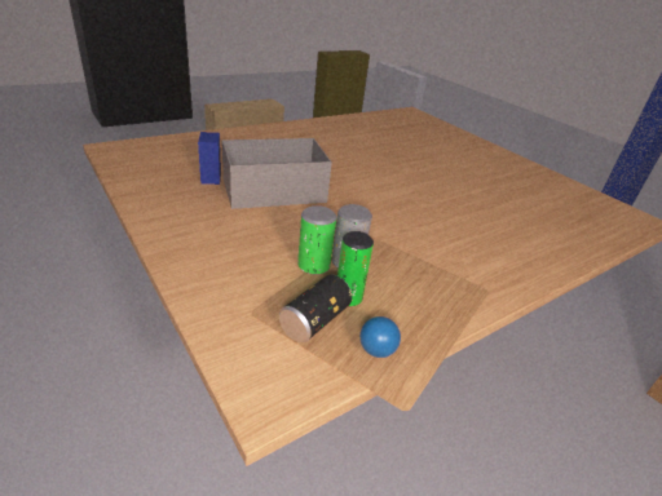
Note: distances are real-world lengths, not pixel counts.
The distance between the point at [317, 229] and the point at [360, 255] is 112 mm.
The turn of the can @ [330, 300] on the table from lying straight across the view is 53 degrees.
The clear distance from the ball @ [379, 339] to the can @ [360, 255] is 73 mm.
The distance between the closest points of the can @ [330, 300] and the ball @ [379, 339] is 51 mm.
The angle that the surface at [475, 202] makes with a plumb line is 90 degrees.
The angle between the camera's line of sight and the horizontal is 34 degrees.
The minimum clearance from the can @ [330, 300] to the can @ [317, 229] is 61 mm.
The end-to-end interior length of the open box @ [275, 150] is 234 mm.
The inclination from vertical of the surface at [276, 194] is 0 degrees.
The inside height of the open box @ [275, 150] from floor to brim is 108 mm.
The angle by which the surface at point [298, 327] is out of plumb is 1 degree.
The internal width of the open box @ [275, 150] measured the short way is 147 mm.
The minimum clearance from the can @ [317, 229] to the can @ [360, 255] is 54 mm.
